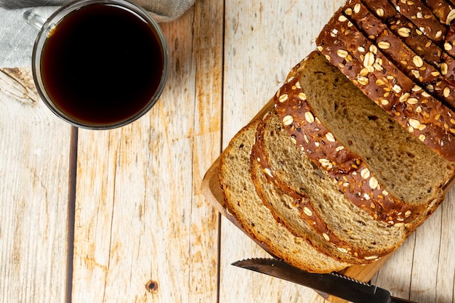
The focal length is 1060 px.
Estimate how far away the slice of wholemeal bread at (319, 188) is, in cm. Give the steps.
Opposite edges: (259, 126), (397, 247)
True size ~ 11.5 cm
Apparent size = sqrt((397 - 259)**2 + (247 - 126)**2) = 184 px
Distance = focal length * true size / apparent size = 1060 * 11.5 / 184 = 66.2 cm
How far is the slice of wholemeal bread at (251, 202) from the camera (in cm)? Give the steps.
Opposite edges: (242, 128), (332, 272)
True size ~ 11.1 cm
Apparent size = sqrt((332 - 242)**2 + (272 - 128)**2) = 170 px
Distance = focal length * true size / apparent size = 1060 * 11.1 / 170 = 69.2 cm
